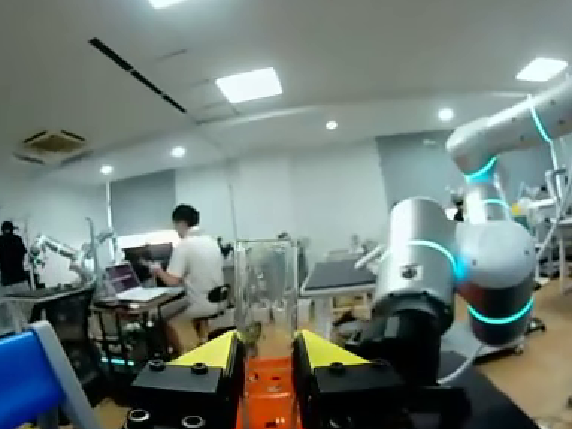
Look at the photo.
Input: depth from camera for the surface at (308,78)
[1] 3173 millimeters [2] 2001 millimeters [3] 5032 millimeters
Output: [1] 3173 millimeters
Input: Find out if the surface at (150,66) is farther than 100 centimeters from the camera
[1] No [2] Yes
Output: [2] Yes
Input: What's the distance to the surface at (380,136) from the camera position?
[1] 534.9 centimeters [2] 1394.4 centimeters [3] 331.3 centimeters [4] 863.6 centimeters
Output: [1] 534.9 centimeters
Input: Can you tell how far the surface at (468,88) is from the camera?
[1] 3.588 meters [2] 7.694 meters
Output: [1] 3.588 meters
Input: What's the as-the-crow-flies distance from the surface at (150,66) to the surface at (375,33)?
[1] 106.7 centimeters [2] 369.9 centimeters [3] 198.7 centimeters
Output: [3] 198.7 centimeters
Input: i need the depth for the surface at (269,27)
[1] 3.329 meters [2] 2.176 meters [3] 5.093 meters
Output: [2] 2.176 meters
